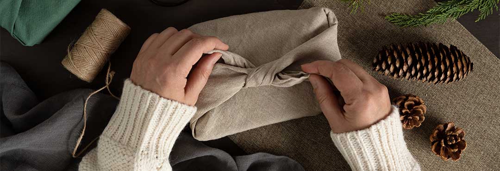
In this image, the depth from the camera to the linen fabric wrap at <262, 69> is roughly 0.506 m.
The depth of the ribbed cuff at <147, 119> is 0.501 m.
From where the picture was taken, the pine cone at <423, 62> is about 0.534 m away.
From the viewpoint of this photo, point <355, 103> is 0.484 m away.
